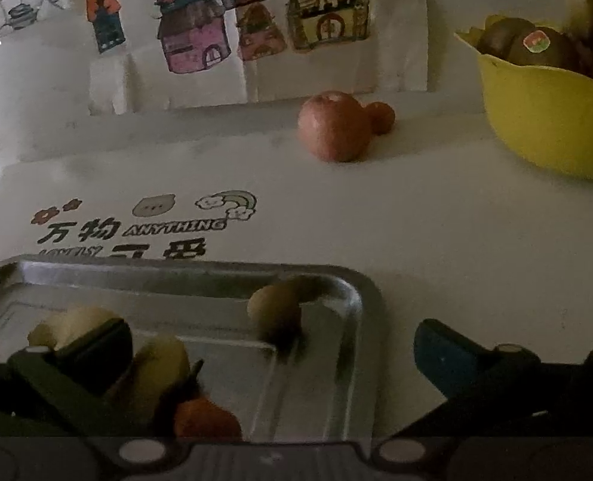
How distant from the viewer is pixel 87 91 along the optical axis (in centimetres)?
46.2

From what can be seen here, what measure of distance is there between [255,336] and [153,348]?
0.195 feet

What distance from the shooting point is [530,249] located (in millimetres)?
259

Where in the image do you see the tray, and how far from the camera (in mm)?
(353,298), 239 mm

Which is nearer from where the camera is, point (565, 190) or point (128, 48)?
point (565, 190)

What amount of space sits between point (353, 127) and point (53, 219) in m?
0.297

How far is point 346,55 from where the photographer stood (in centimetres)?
41.3

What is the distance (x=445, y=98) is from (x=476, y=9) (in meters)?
0.103

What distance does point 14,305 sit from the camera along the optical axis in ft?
0.931

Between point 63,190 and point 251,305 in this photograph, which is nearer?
point 251,305

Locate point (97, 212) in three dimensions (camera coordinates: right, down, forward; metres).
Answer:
(-0.185, -0.024, 0.379)

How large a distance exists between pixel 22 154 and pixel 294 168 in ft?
1.329

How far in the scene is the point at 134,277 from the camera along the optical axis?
0.281 metres

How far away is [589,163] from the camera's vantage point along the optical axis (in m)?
0.273

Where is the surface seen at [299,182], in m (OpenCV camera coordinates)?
(0.003, -0.049, 0.368)

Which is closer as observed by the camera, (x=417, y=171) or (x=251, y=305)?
(x=251, y=305)

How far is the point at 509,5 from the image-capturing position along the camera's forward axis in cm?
36.5

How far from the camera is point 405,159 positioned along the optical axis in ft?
1.226
